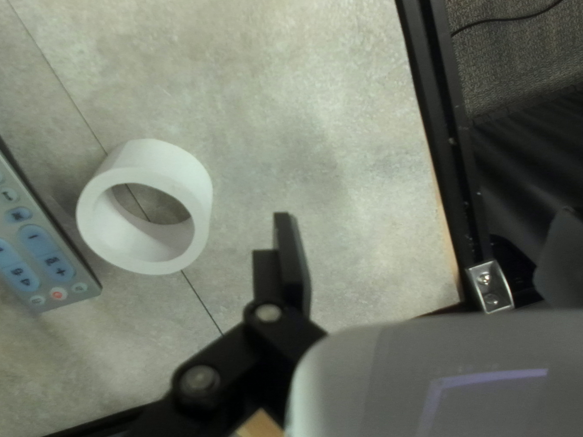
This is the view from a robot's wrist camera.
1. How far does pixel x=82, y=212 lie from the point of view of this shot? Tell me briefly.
Around 0.213 meters.
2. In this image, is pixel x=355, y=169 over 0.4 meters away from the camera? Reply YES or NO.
NO
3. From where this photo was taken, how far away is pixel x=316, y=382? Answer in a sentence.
Its depth is about 0.077 meters.
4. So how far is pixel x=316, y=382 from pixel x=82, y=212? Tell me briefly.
Roughly 0.176 meters.
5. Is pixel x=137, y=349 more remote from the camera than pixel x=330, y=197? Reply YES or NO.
YES
